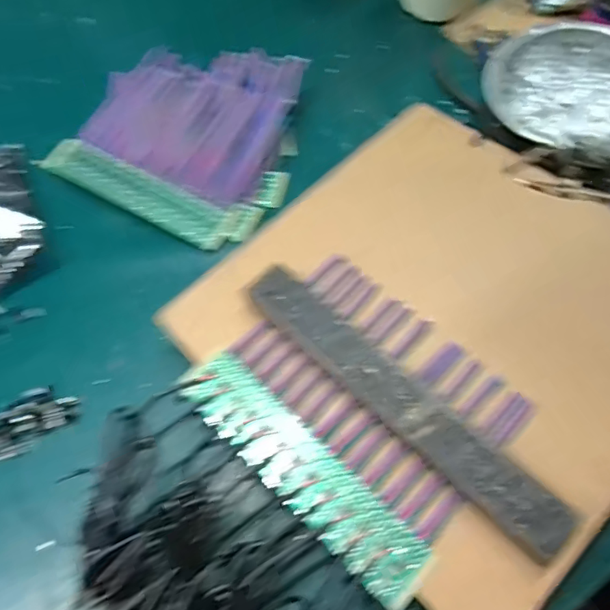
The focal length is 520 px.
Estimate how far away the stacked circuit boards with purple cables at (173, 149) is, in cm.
43.2
